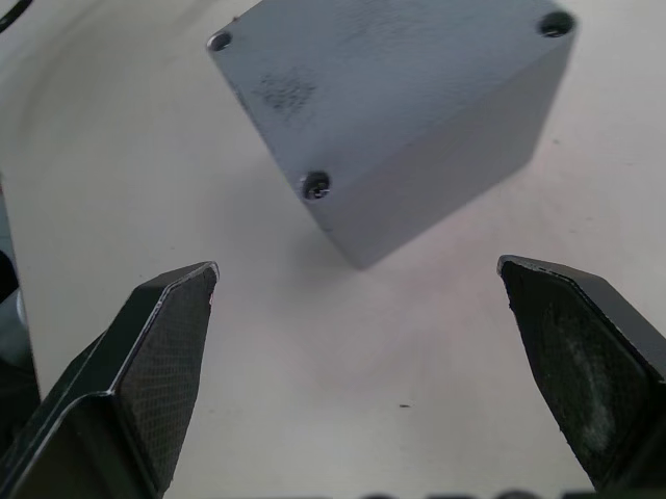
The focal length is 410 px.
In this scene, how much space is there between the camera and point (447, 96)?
0.322ft

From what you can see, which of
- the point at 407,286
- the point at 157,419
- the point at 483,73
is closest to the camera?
the point at 157,419

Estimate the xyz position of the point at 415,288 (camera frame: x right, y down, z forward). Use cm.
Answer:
(2.9, 1.5, 14.5)

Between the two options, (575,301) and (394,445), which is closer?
(575,301)

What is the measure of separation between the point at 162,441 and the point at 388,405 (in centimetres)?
8.1

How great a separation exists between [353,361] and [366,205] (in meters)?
0.057

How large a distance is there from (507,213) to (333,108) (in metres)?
0.077

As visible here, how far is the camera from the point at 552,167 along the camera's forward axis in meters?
0.146

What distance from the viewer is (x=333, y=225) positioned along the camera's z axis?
114mm

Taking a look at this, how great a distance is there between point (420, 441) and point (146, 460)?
8.5 cm

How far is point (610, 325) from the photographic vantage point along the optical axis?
0.063 metres

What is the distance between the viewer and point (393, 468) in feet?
0.405

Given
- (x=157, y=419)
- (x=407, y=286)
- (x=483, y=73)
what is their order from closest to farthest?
(x=157, y=419), (x=483, y=73), (x=407, y=286)

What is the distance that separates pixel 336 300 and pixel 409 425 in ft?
0.159

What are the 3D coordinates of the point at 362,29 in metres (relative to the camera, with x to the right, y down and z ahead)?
(0.008, -0.059, 0.112)

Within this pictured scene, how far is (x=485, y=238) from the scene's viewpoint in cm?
14.5

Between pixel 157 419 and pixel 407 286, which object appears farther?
pixel 407 286

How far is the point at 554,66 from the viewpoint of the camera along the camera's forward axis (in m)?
0.101

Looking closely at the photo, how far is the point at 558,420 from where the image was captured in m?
0.078

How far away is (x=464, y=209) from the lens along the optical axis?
15.0 centimetres

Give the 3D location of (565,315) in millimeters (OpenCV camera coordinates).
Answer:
(42, 13, 74)

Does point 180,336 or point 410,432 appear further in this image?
point 410,432

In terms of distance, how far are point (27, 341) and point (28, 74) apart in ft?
0.620
